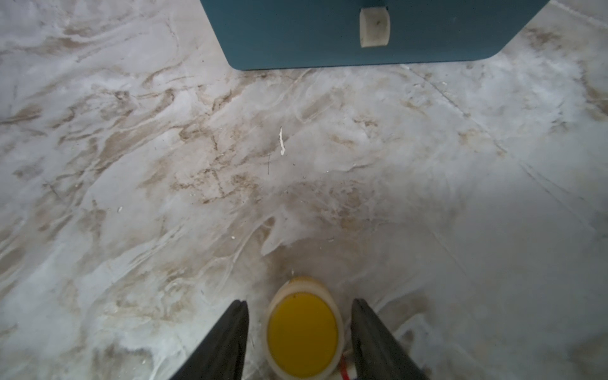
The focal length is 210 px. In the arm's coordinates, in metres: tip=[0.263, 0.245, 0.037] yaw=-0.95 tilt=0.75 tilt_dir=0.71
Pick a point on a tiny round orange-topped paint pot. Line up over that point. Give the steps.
Tiny round orange-topped paint pot: pixel (303, 332)
Spot straight below the gripper: (301, 310)
Gap right in the picture ~ 0.001 m
Gap up in the picture ~ -0.007 m
Picture right, in the arm's axes = (cos(yaw), sin(yaw)) = (cos(-0.95), sin(-0.95)) = (0.582, -0.813)
Picture up, in the arm's axes = (-sin(yaw), cos(yaw)) = (0.813, 0.582)
Move = gap right * picture right + gap up * picture up = 0.001 * (0.582, -0.813) + (-0.007) * (0.813, 0.582) = (-0.005, -0.005) m
Goal = tip + move = (0.263, 0.245) + (-0.005, -0.005) = (0.258, 0.240) m
Length of the move = sqrt((-0.005)**2 + (-0.005)**2) = 0.007 m
Lined up to begin with (within 0.02 m)? 0.007 < 0.02, so yes
